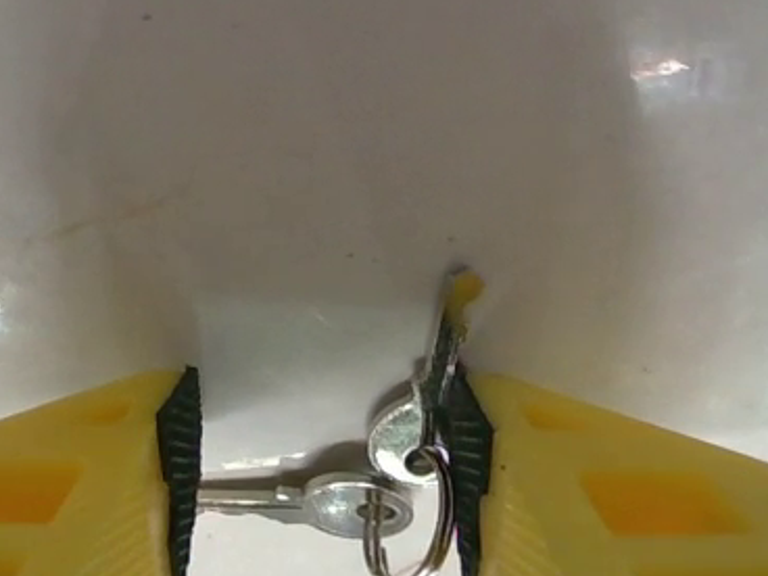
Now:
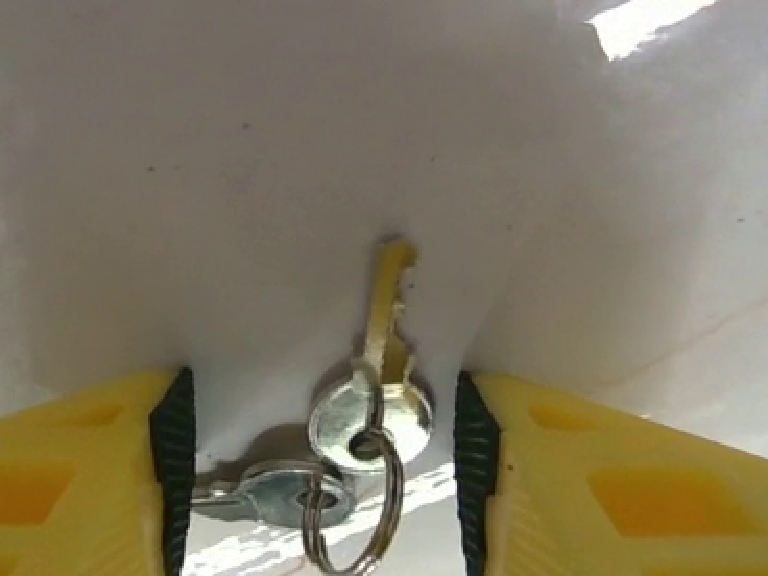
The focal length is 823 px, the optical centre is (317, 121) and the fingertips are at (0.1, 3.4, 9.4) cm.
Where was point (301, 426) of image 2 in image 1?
[362, 442]
